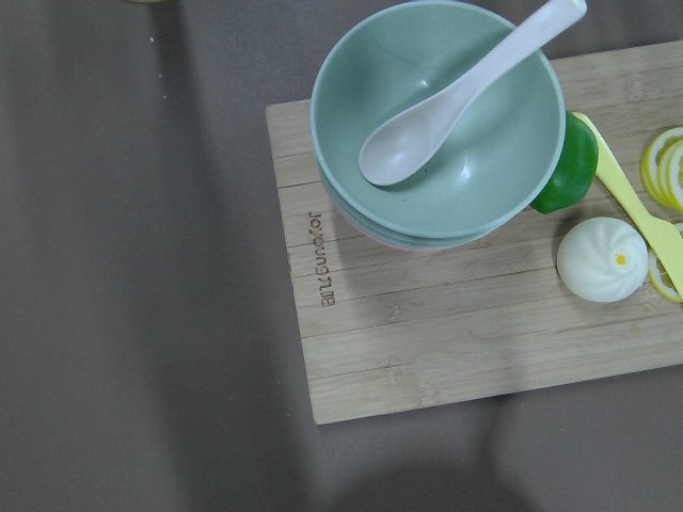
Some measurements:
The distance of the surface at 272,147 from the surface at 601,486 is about 35.0 centimeters.
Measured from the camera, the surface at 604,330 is 36.4 centimeters away.
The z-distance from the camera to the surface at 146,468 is 36.5 centimeters.
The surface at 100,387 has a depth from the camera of 36.9 centimeters.
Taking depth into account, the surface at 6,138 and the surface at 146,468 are 27.5 centimeters apart.
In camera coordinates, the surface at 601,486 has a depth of 36.4 centimeters.
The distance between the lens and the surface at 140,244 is 37.5 centimeters.
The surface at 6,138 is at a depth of 38.0 centimeters.
